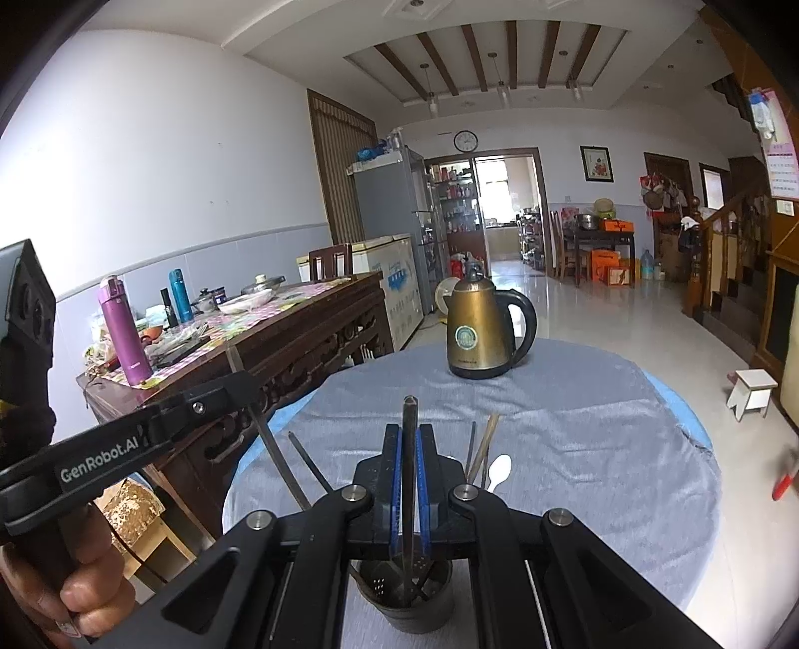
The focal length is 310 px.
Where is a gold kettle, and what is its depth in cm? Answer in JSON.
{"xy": [481, 341], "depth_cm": 63.3}
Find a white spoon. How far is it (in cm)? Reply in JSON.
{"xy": [500, 467], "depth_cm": 41.6}
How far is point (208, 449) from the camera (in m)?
0.473
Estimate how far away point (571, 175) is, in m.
3.523
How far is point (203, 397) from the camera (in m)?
0.114
